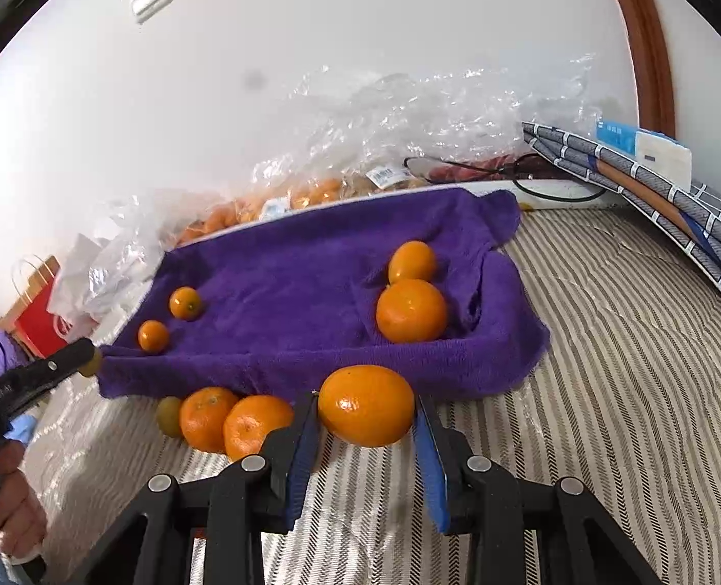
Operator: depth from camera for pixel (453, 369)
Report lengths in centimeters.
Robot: ~13.7 centimeters.
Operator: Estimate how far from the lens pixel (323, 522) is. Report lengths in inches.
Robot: ~4.5 inches.
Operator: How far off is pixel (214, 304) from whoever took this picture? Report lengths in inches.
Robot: ~11.5 inches.
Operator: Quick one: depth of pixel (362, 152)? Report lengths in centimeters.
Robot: ~40.7 centimeters.
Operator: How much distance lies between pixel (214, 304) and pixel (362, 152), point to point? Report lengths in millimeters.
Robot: ~276 millimeters.
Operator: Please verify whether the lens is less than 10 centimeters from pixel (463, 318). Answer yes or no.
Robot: No.
